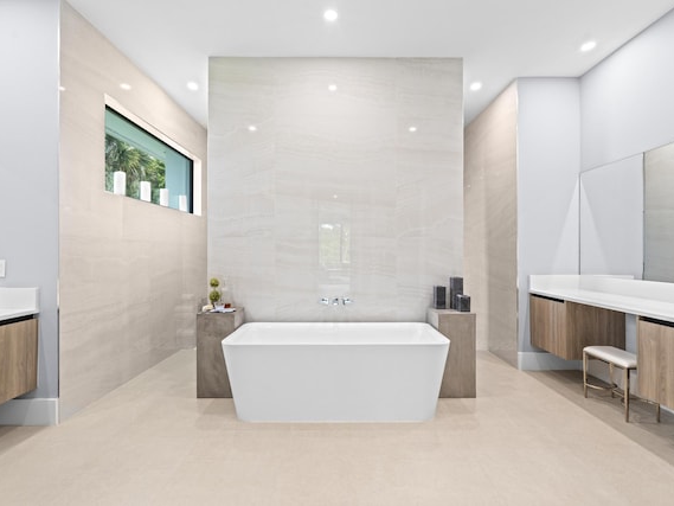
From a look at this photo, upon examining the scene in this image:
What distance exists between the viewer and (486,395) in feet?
10.5

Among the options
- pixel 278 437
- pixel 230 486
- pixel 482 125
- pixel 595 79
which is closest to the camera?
pixel 230 486

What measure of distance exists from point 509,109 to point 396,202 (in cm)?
175

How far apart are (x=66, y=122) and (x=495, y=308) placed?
441 centimetres

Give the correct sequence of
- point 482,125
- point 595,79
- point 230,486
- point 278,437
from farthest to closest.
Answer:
point 482,125
point 595,79
point 278,437
point 230,486

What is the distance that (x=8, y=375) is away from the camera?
2428mm

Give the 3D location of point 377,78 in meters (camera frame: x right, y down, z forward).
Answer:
(0.37, -1.59, 3.50)

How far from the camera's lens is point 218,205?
349 centimetres

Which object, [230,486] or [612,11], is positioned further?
[612,11]

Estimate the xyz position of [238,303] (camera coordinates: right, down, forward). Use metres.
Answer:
(-0.89, 0.46, 3.48)

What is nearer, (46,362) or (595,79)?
(46,362)

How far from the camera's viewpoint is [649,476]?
2042 millimetres

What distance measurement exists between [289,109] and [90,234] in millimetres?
1941

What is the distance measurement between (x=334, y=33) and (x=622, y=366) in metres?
3.31

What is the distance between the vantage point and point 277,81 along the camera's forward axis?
3481 mm

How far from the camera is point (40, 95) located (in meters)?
2.67

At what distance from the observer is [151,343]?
12.8 feet

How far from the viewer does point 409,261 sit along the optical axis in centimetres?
350

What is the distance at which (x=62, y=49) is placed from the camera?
2704 millimetres

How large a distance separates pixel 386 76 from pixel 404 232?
143 cm

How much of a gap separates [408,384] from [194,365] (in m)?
2.40

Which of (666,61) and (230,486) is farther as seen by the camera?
(666,61)

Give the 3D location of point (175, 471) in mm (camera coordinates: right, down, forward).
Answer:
(-877, 1186, 2091)
